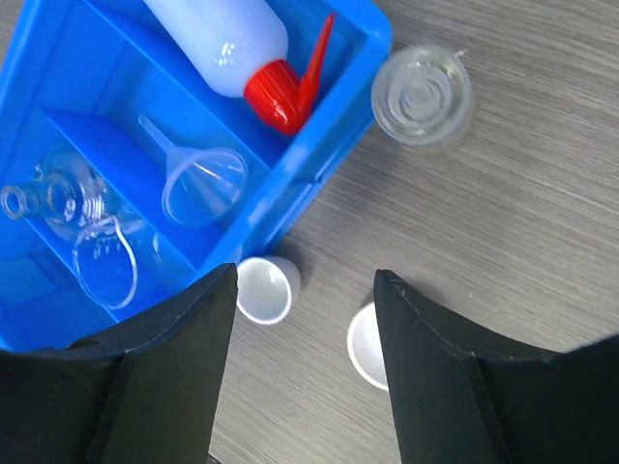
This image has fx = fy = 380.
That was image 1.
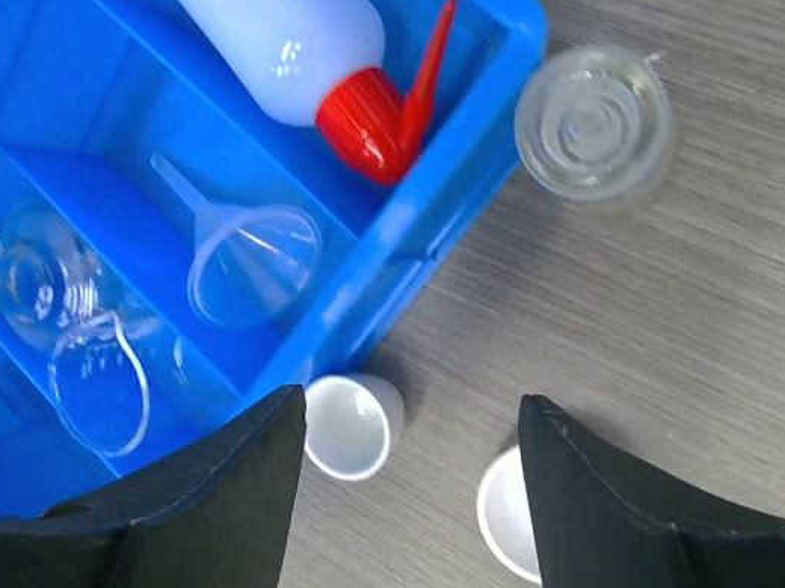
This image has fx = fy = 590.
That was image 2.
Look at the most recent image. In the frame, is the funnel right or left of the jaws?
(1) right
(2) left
(2) left
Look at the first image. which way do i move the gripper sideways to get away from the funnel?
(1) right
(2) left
(1) right
